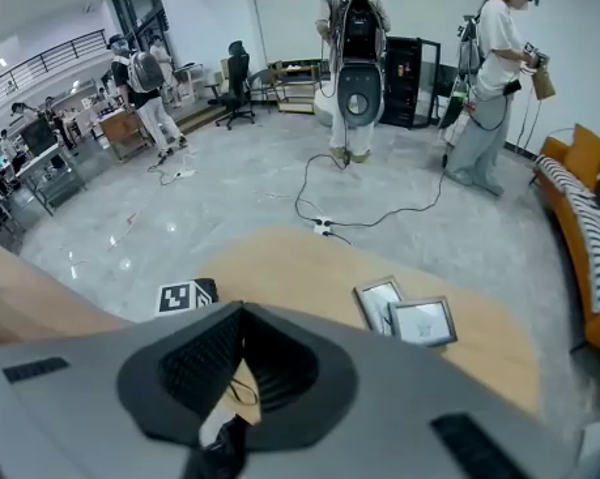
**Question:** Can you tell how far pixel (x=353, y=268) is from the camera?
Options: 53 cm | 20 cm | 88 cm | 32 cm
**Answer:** 53 cm

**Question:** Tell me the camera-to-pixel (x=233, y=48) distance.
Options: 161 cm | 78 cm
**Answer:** 161 cm

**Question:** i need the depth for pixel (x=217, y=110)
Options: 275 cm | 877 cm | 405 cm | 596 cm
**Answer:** 275 cm

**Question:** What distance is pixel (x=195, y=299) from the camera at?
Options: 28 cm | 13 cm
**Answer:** 28 cm

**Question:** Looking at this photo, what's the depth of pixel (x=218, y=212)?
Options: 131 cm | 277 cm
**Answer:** 131 cm

